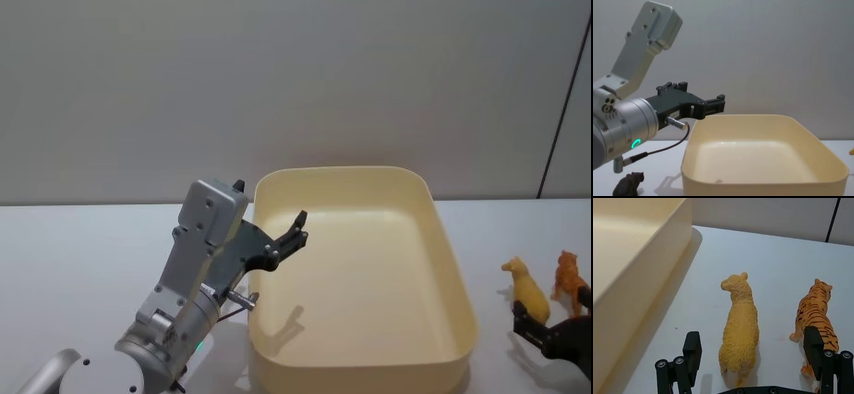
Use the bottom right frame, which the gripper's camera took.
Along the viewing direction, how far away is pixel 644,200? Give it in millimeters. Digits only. 374
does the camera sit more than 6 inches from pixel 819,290 Yes
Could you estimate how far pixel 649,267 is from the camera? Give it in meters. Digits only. 0.232
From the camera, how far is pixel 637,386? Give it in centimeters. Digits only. 21.0
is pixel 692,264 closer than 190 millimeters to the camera No
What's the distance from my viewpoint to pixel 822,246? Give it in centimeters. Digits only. 38.3
